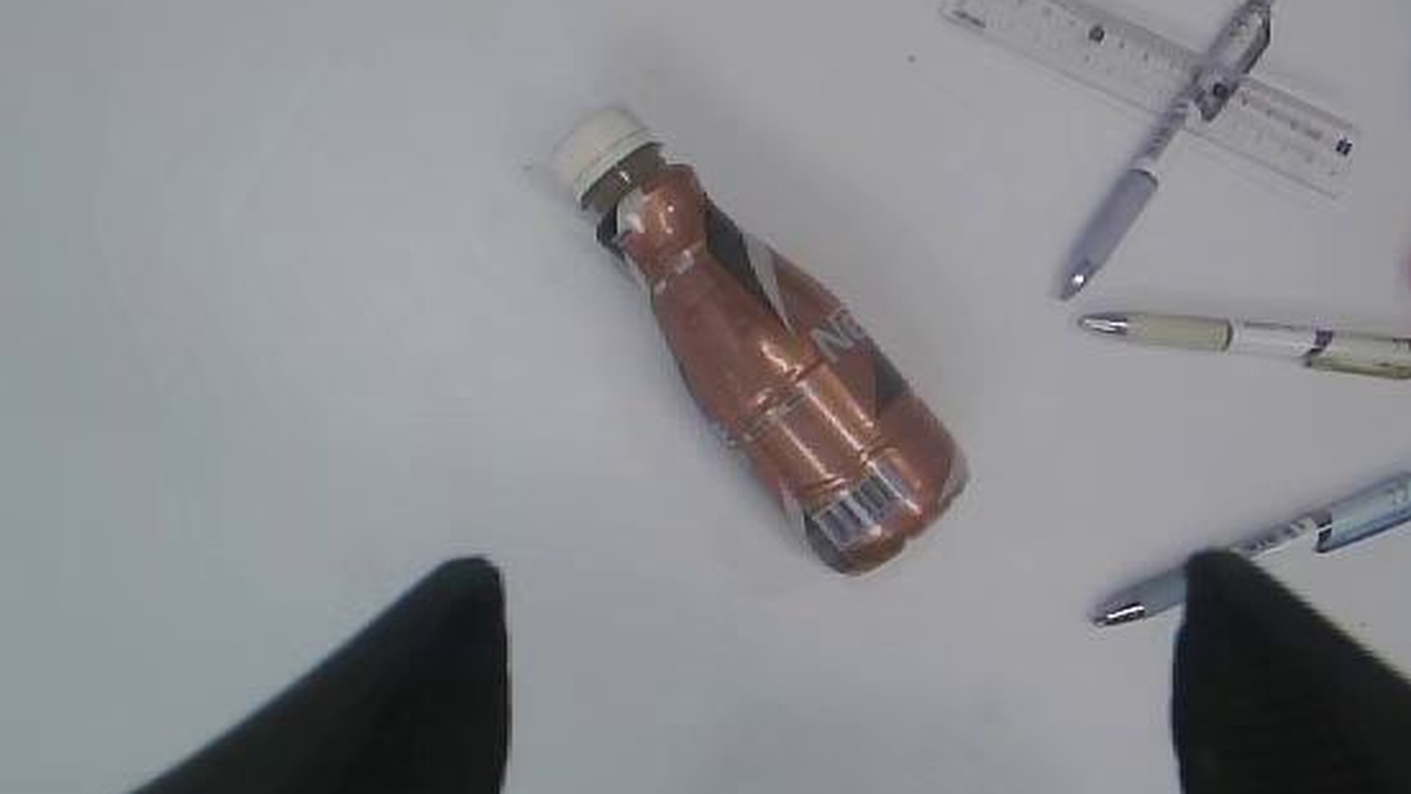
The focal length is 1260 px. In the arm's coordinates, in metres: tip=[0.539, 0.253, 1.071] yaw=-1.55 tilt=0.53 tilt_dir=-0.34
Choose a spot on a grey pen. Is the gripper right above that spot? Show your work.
Grey pen: at (1243, 37)
Going straight down, the gripper lands at: (646, 517)
Error right in the picture ≈ 0.216 m
Error up in the picture ≈ 0.179 m
Picture right, in the arm's axes = (cos(yaw), sin(yaw)) = (cos(-1.55), sin(-1.55)) = (0.021, -1.000)
Picture up, in the arm's axes = (-sin(yaw), cos(yaw)) = (1.000, 0.021)
Move = error right × picture right + error up × picture up = 0.216 × (0.021, -1.000) + 0.179 × (1.000, 0.021) = (0.184, -0.212) m
New position = tip + move = (0.539, 0.253) + (0.184, -0.212) = (0.723, 0.041) m
Distance to move = √(0.184² + (-0.212)²) = 0.281 m
Lined up (within 0.02 m)? 0.281 ≥ 0.02, so no
